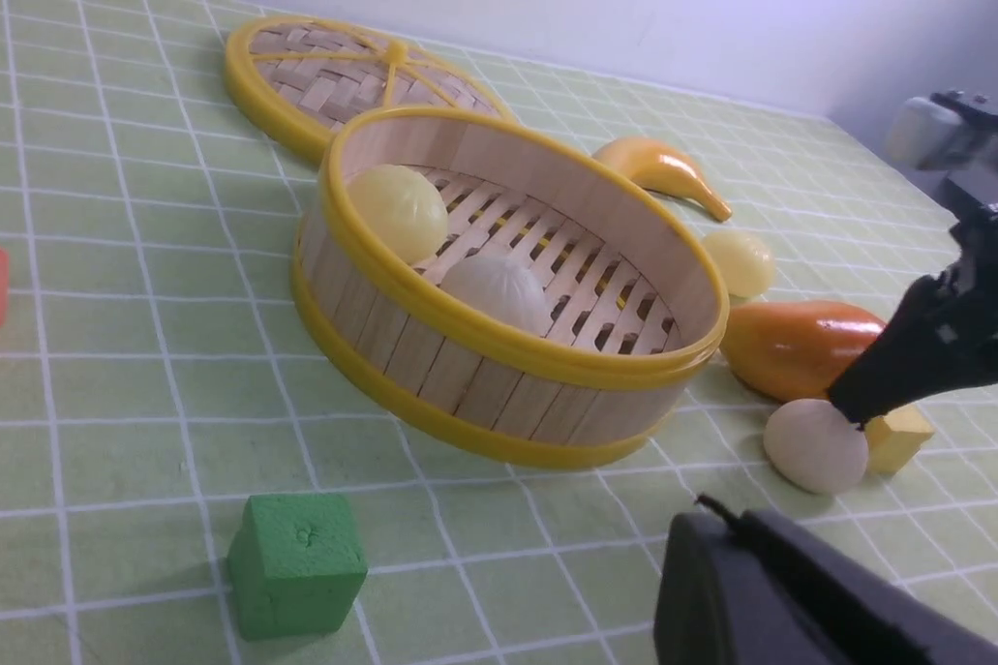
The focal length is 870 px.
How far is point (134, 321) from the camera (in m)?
0.381
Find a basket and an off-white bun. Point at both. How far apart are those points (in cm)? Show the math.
Basket: pixel (555, 400), depth: about 37.4 cm
Off-white bun: pixel (812, 438), depth: about 44.6 cm
Offset in the image plane: about 14.6 cm
Depth offset = 44.6 - 37.4 = 7.2 cm
Distance = sqrt(offset in the image plane^2 + depth offset^2) = sqrt(14.6^2 + 7.2^2) = 16.3 cm
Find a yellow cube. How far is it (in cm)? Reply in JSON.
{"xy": [898, 432], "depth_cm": 47.4}
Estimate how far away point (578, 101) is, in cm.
83.4
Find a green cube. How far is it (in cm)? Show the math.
Position in the image: (296, 562)
Edges: (290, 495), (304, 634)
Size in the image = sqrt((304 - 290)^2 + (634 - 495)^2) = 140 px
Actual size: about 4.6 cm
Depth = focal length * actual size / size in the image = 870 * 4.6 / 140 = 28.6 cm
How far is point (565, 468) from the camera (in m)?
0.404
